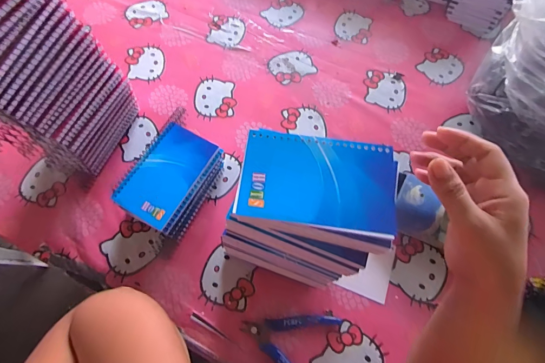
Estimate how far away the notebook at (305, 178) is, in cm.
27.9
